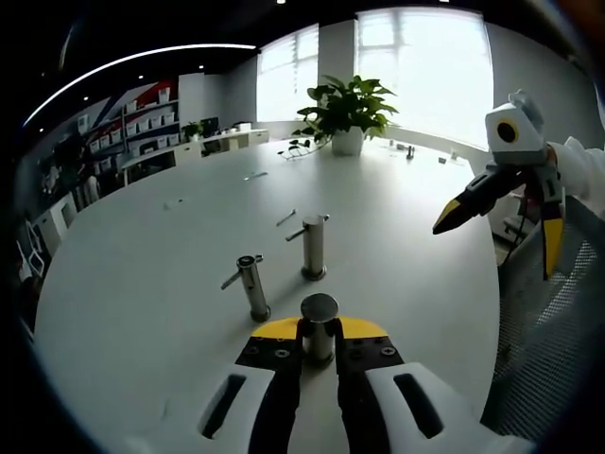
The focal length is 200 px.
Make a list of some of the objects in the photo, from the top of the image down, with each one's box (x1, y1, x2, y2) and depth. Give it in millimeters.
green potted plant: [289, 76, 398, 156]; 680 mm
green potted plant: [181, 121, 203, 142]; 2464 mm
white storage bin: [167, 133, 180, 147]; 3646 mm

